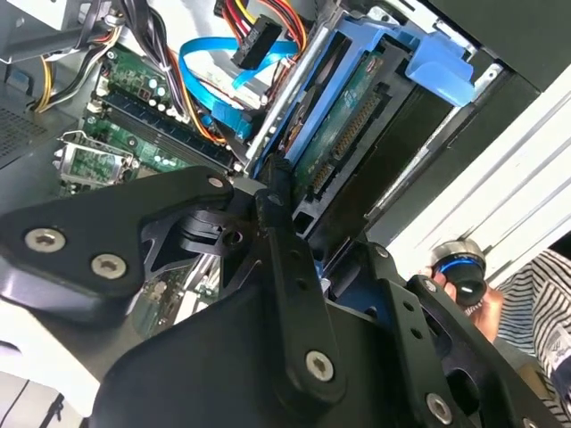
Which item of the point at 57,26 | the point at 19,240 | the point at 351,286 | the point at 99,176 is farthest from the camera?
the point at 99,176

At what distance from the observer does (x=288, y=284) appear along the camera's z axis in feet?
0.257

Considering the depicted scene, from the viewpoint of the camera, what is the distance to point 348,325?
85mm

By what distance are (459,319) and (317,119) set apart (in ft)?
0.287

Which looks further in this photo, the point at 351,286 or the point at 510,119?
the point at 510,119

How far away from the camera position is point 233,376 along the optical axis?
6.2cm

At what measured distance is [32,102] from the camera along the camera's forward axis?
0.346 m

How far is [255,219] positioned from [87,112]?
0.319 m

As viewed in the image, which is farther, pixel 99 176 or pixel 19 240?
pixel 99 176

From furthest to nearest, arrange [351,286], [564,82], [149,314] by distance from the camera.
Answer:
[149,314], [564,82], [351,286]

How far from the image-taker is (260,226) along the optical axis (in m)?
0.105

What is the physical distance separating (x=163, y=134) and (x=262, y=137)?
0.160m

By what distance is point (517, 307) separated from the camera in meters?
0.711

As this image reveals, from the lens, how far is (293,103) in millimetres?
201

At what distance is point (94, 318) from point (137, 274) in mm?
11

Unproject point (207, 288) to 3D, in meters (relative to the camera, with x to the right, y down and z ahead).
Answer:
(-0.103, 0.102, 0.476)

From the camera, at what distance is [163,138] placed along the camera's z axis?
13.55 inches

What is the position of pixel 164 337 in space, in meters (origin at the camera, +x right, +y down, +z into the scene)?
(-0.021, 0.023, 0.063)

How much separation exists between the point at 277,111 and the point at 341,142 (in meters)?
0.098

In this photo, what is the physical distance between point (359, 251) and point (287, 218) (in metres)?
0.031

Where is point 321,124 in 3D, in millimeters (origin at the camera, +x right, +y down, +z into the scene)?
(15, -35, 141)

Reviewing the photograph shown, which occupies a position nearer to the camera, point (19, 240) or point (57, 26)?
point (19, 240)

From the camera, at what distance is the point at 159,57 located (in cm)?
26.8
